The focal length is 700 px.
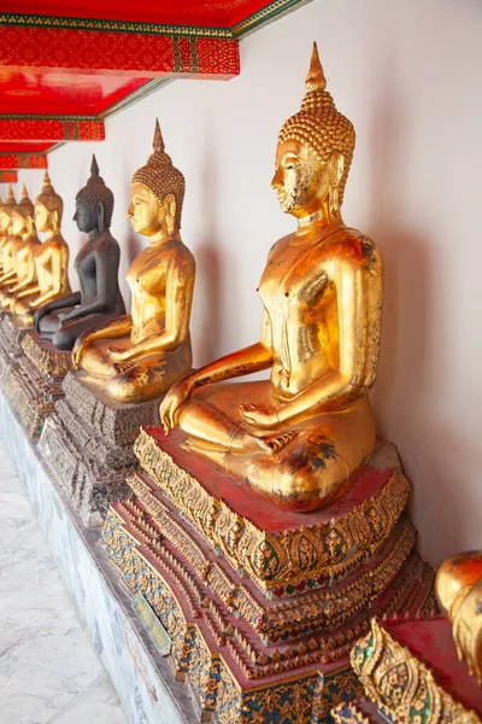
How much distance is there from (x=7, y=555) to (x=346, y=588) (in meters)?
2.10

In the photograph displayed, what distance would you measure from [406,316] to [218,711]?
1.30 metres

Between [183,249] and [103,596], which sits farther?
[183,249]

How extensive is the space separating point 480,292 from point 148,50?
167cm

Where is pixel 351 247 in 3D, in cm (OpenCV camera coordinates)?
(32, -33, 204)

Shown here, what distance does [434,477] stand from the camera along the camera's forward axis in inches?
89.4

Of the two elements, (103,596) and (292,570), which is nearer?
(292,570)

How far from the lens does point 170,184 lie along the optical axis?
3229 millimetres

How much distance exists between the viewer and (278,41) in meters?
2.78

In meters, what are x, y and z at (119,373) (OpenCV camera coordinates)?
(-0.53, 0.05, 3.06)

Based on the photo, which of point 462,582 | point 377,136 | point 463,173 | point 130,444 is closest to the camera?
point 462,582

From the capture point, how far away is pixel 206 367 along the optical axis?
2.50 meters

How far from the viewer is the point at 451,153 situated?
6.61 feet

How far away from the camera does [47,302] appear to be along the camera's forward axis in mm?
5062

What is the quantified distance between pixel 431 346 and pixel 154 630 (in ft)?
3.95

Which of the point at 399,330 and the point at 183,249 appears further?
the point at 183,249

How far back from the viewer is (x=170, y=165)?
10.6 feet

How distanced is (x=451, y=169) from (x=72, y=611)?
2.21m

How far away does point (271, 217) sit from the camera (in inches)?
118

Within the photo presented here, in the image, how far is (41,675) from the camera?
2465 millimetres

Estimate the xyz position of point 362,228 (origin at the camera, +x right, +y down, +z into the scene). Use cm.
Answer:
(43, -47, 248)

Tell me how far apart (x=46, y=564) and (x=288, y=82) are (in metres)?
2.38

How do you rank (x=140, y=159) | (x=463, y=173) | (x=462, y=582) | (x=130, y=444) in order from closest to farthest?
(x=462, y=582) → (x=463, y=173) → (x=130, y=444) → (x=140, y=159)
